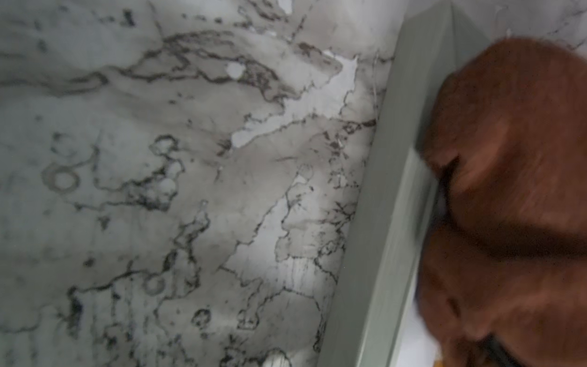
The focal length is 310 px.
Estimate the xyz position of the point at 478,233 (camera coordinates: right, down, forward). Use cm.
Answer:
(5.4, 1.4, 8.5)

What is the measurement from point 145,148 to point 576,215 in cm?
10.9

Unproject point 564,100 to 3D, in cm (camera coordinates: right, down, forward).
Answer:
(6.6, -1.9, 7.0)

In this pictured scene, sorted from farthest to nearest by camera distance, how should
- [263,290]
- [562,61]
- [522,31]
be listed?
1. [522,31]
2. [263,290]
3. [562,61]

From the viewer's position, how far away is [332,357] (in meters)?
0.096

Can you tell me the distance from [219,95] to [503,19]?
0.112 metres

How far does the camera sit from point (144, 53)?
81 mm

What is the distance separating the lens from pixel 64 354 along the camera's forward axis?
78 millimetres

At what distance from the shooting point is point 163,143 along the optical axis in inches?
3.27

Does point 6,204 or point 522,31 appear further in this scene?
point 522,31

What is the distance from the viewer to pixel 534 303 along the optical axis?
69 mm

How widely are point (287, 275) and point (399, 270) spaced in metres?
0.034

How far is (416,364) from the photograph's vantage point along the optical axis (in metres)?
0.110

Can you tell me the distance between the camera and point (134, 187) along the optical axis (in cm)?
8.1

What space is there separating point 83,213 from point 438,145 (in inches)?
3.56

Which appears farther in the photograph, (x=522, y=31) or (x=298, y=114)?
(x=522, y=31)

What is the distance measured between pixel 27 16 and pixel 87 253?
4.7 centimetres

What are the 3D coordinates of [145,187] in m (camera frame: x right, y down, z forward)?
(-0.035, 0.002, 0.082)

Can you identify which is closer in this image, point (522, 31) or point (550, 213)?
point (550, 213)

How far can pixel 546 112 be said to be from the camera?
7.1 cm

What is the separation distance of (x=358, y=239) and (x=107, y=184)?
0.223 feet

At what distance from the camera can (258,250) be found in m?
0.093

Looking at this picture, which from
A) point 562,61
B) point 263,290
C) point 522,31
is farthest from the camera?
point 522,31
